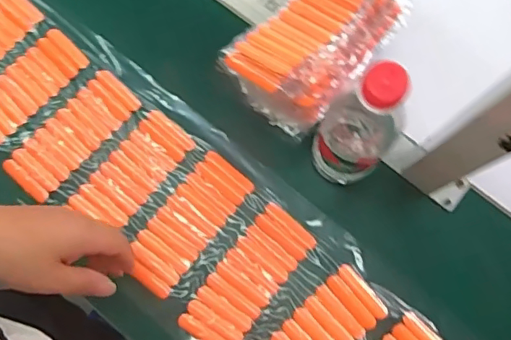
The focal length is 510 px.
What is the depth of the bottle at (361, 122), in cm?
45.4
